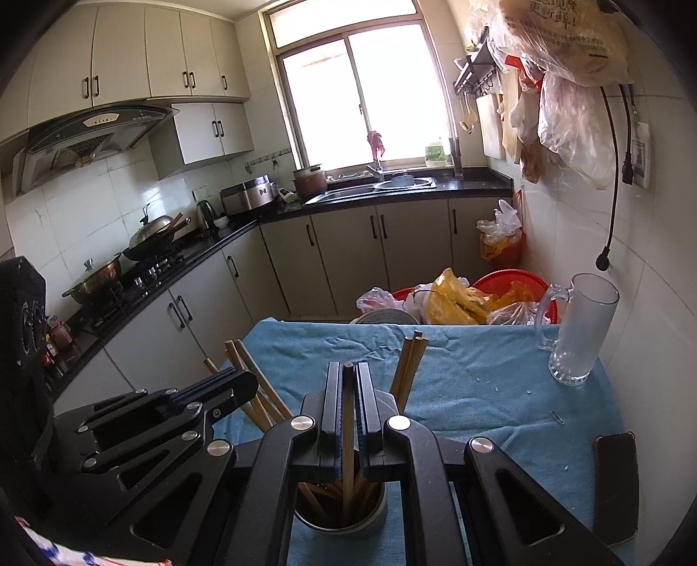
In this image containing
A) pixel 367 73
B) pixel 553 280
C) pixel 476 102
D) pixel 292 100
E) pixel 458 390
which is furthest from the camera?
pixel 292 100

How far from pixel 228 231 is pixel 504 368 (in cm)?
151.7

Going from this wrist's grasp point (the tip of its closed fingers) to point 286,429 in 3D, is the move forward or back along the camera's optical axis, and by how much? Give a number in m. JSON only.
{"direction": "back", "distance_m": 0.054}

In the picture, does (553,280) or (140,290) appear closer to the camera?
(553,280)

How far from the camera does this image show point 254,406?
0.184 metres

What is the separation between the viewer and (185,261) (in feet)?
3.575

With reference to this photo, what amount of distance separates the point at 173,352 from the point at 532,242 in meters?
1.565

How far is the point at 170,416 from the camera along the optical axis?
110 mm

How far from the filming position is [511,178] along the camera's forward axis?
3.251 ft

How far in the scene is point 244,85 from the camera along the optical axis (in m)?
1.447

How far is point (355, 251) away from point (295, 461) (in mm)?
1446

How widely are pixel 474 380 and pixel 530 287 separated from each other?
1.752 ft

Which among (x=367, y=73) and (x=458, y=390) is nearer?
(x=458, y=390)

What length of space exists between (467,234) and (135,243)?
1663mm

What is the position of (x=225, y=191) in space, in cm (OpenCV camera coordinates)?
(-74.2, -68.5, 145.8)

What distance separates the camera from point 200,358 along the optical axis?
43.90 inches

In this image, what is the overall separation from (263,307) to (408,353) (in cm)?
155.4

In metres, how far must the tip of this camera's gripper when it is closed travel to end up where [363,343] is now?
0.354

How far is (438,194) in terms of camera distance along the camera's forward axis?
3.806 ft

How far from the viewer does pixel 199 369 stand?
3.610ft

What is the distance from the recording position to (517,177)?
0.917 meters

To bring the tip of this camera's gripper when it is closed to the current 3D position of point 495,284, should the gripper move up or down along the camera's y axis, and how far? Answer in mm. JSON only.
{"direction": "up", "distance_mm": 93}

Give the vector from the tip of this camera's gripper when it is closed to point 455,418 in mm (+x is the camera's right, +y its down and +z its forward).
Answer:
(148, 120, 180)

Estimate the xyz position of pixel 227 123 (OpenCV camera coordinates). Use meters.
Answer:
(-0.833, -1.273, 1.470)

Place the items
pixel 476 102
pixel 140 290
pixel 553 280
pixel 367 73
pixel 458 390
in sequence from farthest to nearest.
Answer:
pixel 367 73
pixel 476 102
pixel 140 290
pixel 553 280
pixel 458 390

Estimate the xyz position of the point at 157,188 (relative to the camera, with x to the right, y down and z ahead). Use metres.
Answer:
(-1.215, -0.733, 1.316)

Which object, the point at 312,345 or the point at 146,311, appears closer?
the point at 312,345
